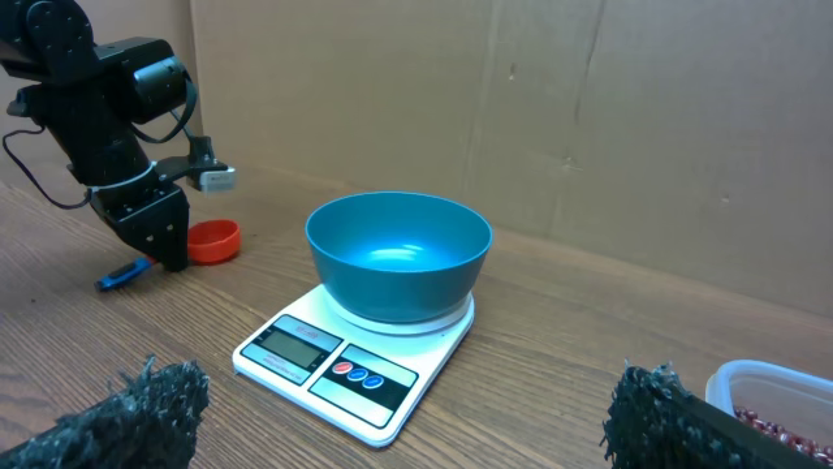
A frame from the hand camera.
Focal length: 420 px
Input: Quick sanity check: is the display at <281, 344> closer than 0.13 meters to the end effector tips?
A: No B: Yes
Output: A
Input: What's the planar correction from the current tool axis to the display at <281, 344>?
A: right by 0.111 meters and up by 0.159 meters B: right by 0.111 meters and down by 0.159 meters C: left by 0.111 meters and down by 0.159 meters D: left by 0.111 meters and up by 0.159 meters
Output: C
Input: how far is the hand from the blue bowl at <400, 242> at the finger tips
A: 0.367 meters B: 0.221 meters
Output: A
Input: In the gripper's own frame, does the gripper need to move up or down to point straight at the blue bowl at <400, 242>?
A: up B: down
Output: B
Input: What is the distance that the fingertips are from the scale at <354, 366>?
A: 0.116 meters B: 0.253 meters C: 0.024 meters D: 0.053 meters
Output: B
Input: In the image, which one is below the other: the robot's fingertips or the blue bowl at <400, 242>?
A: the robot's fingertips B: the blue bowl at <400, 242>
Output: A
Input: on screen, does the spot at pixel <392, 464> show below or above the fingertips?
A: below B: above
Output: A
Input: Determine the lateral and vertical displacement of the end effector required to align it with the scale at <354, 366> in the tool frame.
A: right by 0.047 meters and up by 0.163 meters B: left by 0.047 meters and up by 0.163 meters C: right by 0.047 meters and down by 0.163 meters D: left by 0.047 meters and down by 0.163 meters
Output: D
